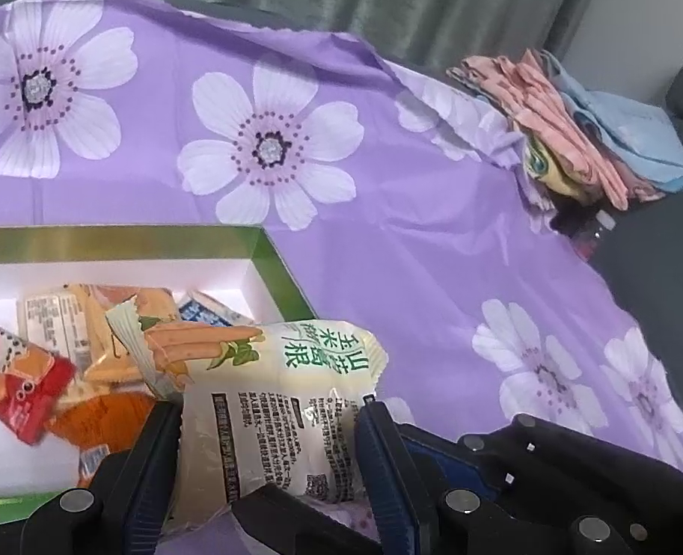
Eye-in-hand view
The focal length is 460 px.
The camera sees point 450,407 at a depth of 388mm.
The estimated depth of point 607,124 from the camera is 734mm.
The Euclidean distance from point 316,275 to point 647,295 measures 596mm.
Point 316,275 is at a depth of 455mm.
Depth-wise, of point 138,147 and point 647,295, the nearer is point 138,147.
The depth of point 369,415 is 113mm.
